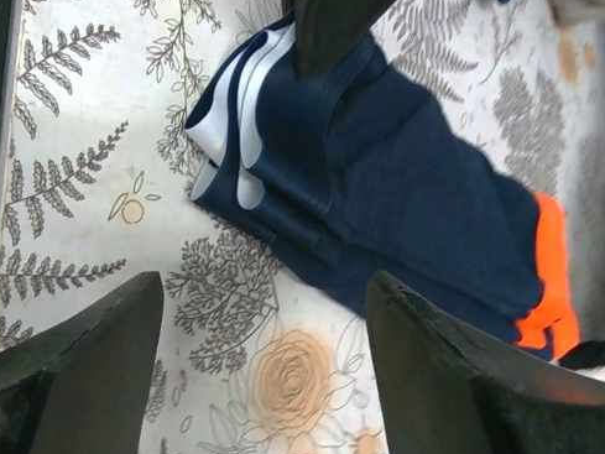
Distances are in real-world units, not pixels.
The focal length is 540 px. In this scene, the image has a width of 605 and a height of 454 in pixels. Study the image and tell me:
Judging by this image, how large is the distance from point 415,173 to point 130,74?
0.116 meters

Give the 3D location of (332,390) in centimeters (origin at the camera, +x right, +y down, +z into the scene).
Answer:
(1.2, 6.6, 21.9)

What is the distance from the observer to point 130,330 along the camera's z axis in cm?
11.8

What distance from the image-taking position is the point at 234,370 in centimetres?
18.8

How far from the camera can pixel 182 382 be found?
17.4 centimetres

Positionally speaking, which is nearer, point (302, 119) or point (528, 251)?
point (302, 119)

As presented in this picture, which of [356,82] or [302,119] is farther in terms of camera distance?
[356,82]

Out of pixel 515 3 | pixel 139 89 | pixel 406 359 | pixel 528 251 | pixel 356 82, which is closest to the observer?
pixel 406 359

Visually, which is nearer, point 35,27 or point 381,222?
point 35,27

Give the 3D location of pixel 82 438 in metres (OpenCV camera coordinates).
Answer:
(-0.037, 0.036, 0.088)

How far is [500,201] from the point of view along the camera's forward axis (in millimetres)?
257

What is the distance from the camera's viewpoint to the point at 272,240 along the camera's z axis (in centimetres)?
19.0

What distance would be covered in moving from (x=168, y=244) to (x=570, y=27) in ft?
1.140

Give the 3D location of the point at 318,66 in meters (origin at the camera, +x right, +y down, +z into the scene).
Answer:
(0.005, -0.055, 0.183)

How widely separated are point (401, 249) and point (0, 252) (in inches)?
5.45

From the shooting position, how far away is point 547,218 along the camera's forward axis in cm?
27.3

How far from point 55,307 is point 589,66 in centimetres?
40.6

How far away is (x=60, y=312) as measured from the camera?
0.149 metres

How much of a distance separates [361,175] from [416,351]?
10.9 cm

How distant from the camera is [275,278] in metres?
0.202

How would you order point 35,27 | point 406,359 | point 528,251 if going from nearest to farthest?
point 406,359
point 35,27
point 528,251

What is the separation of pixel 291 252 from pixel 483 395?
124 mm

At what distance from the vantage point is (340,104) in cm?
20.0
